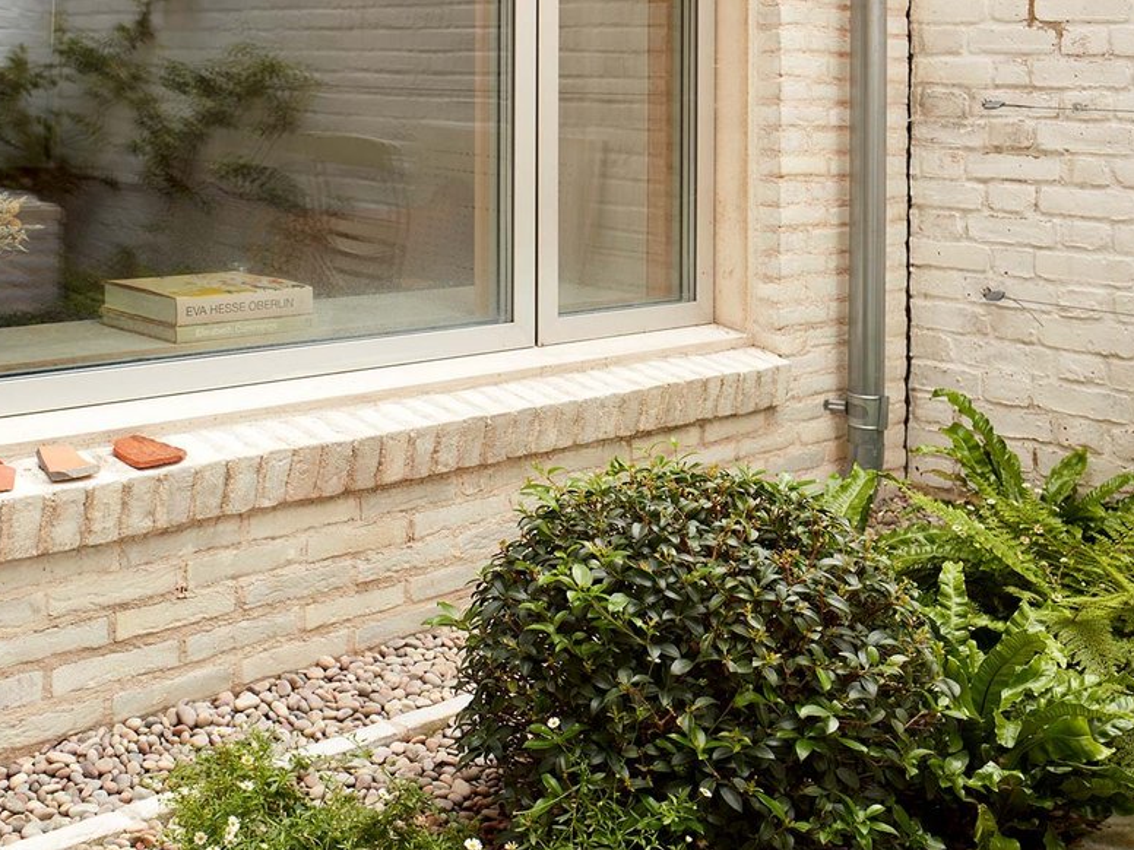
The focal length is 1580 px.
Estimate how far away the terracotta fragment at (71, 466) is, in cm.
337.9
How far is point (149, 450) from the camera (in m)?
3.510
